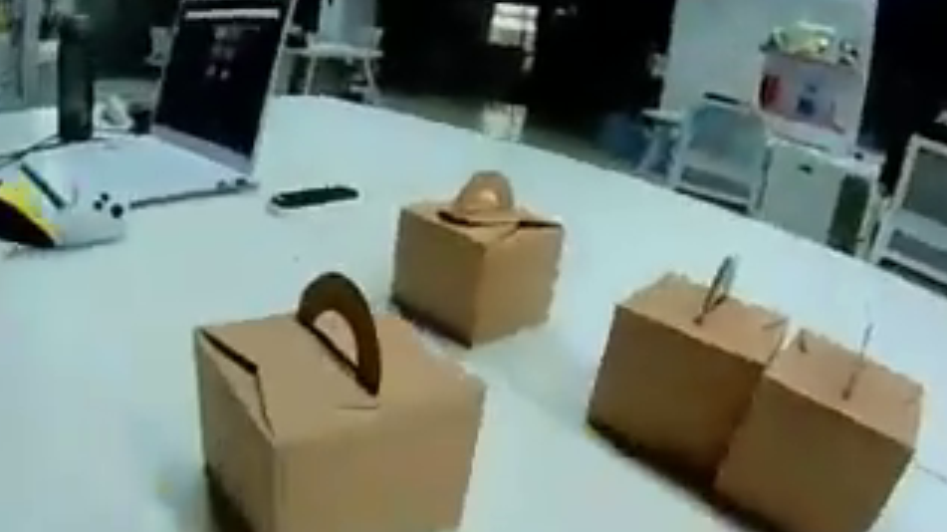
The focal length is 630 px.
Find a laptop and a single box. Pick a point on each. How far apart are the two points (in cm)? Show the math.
Laptop: at (216, 88), depth: about 86.5 cm
Single box: at (479, 261), depth: about 43.7 cm
Difference in the image plane: about 40.4 cm
Depth difference = 86.5 - 43.7 = 42.8 cm
Distance = sqrt(difference in the image plane^2 + depth difference^2) = sqrt(40.4^2 + 42.8^2) = 58.9 cm
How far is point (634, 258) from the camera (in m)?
0.697
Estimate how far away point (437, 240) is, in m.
0.465
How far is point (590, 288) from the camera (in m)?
0.593
